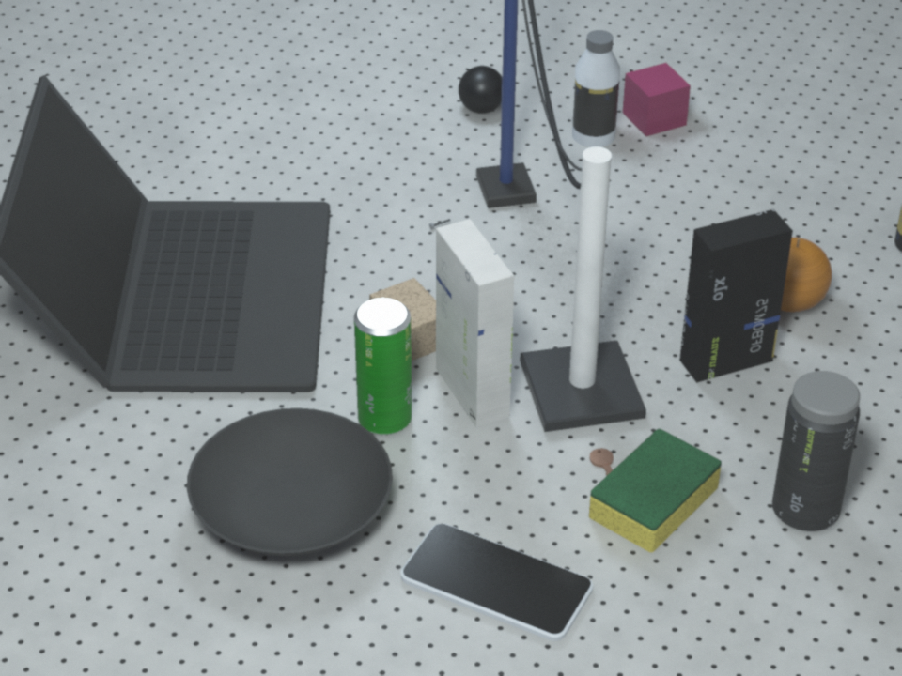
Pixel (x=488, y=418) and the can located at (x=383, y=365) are 0.4 feet apart.
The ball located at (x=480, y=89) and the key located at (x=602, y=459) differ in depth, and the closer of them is the key.
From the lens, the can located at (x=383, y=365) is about 5.7 feet away.
